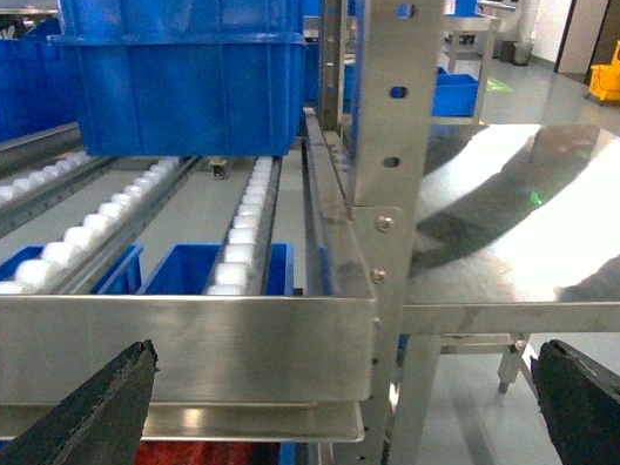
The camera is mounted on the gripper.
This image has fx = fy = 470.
Operator: Where along the depth axis is the upright post seen at 397,133, counting from the camera? Roughly is fine. Reply in plain English.
Robot: About 326 millimetres from the camera.
Operator: Where along the depth axis is the spot at pixel 260,208, counting from the camera? Roughly is fine. Reply in plain English.
Robot: About 464 millimetres from the camera.
Operator: Where along the depth axis is the spot at pixel 263,139, counting from the camera? Roughly is fine. Reply in plain English.
Robot: About 687 millimetres from the camera.
Operator: Where along the depth axis is the spot at pixel 363,29, counting from the camera? Roughly is fine. Reply in plain English.
Robot: About 299 millimetres from the camera.
Operator: Where along the depth axis is the spot at pixel 598,134, counting from the camera? Roughly is fine. Reply in plain English.
Robot: About 951 millimetres from the camera.
Operator: Where along the depth axis is the spot at pixel 564,261, counting from the camera? Roughly is fine. Reply in plain English.
Robot: About 537 millimetres from the camera.
Operator: camera to the spot at pixel 221,68 distance pls
Roughly is fine. Reply in plain English.
Robot: About 649 millimetres from the camera.
